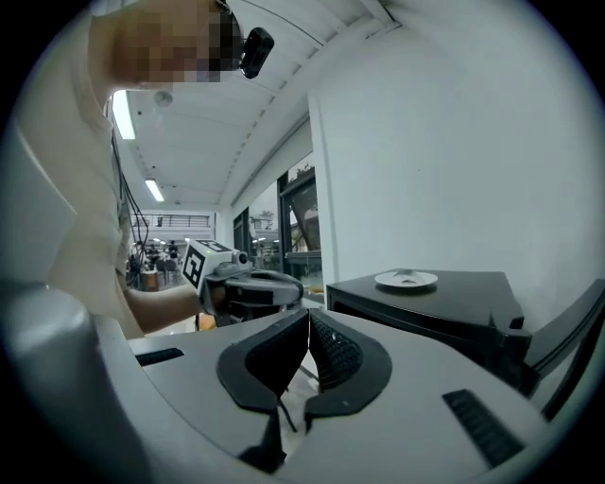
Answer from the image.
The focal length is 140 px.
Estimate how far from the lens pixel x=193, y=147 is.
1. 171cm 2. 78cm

1. 171cm

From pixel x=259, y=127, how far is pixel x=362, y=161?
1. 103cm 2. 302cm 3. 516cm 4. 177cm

4. 177cm

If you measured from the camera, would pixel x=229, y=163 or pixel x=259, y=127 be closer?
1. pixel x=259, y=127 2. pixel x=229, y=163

1. pixel x=259, y=127

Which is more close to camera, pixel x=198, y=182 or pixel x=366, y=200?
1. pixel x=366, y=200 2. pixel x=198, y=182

1. pixel x=366, y=200

